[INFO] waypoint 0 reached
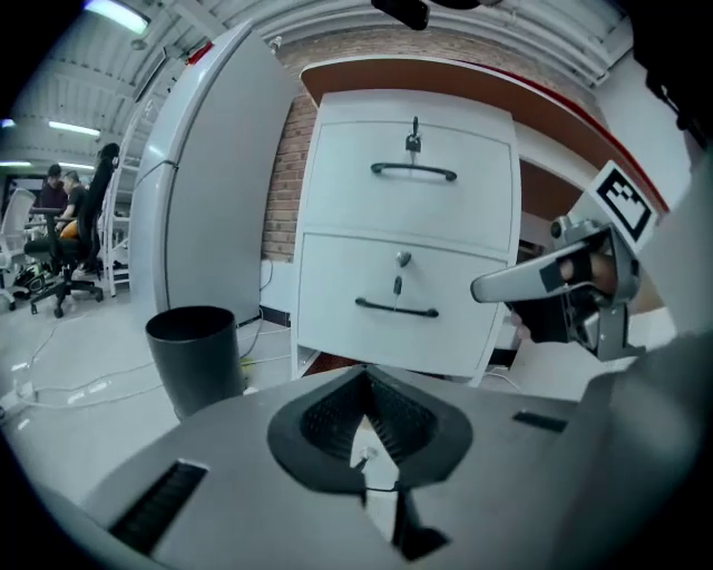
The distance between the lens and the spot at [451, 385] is 7 cm.
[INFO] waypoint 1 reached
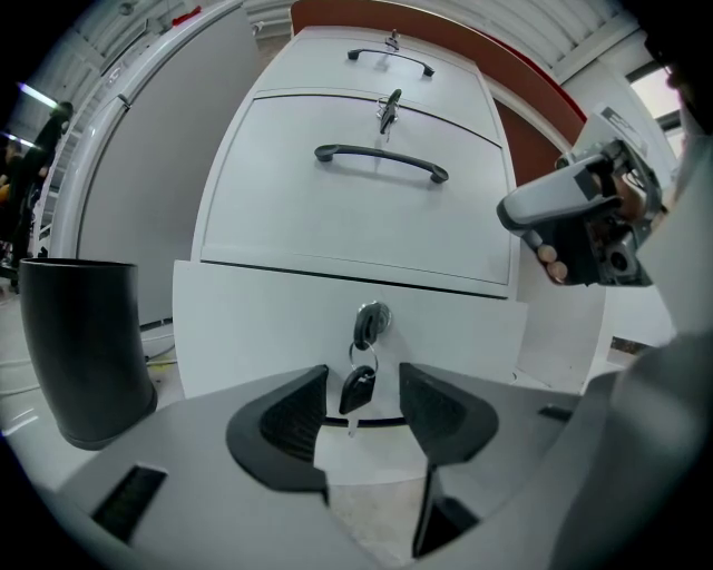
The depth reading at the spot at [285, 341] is 12 cm.
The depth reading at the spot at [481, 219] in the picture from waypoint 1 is 14 cm.
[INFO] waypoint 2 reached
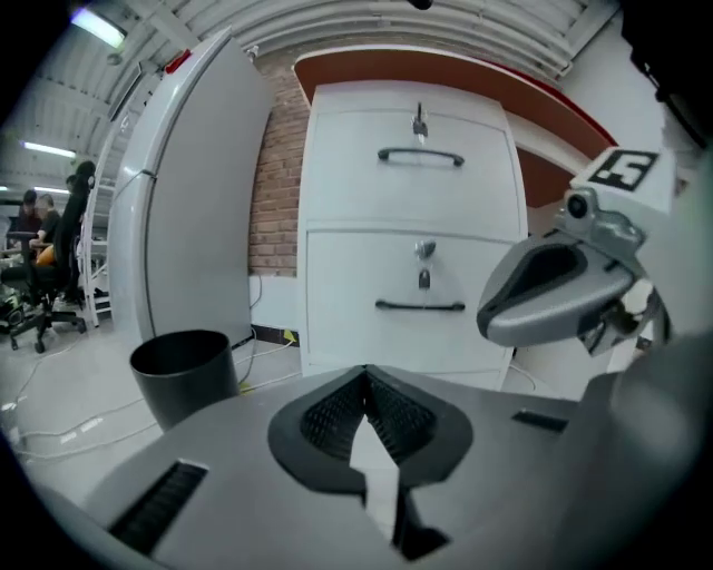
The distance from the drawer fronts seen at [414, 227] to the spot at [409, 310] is 10 cm.
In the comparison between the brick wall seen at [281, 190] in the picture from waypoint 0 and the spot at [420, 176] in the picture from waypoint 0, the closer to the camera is the spot at [420, 176] in the picture from waypoint 0.
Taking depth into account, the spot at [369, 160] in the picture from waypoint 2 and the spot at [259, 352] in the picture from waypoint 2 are 86 cm apart.
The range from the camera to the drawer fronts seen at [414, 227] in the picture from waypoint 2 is 20 cm.
